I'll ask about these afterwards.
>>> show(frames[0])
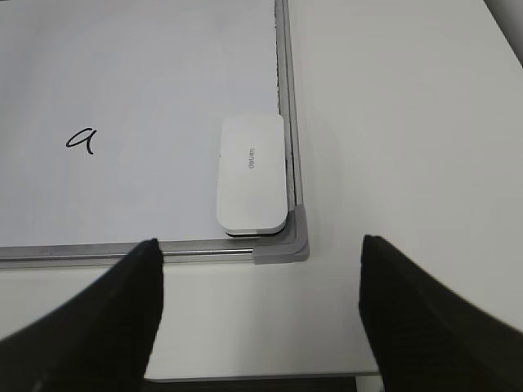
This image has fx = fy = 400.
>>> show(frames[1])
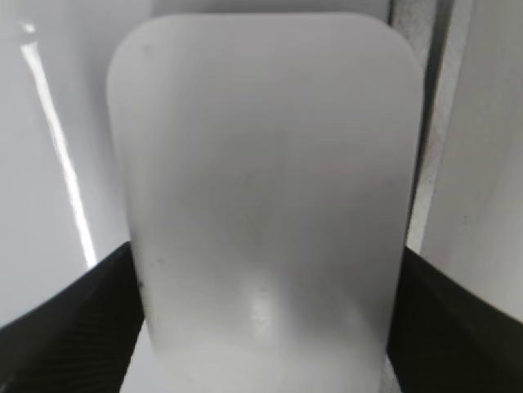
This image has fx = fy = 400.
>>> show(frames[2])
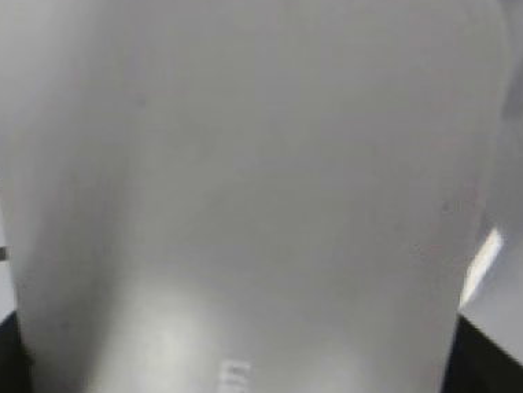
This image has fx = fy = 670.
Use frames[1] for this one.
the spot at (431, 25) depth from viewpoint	4 inches
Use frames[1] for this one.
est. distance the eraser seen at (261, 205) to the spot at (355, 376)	2 inches
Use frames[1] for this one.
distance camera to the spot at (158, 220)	4 inches
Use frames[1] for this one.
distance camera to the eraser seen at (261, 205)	4 inches
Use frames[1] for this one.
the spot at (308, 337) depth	4 inches
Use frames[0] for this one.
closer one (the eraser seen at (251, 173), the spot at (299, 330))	The spot at (299, 330)
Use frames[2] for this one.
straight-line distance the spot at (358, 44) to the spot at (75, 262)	2 inches
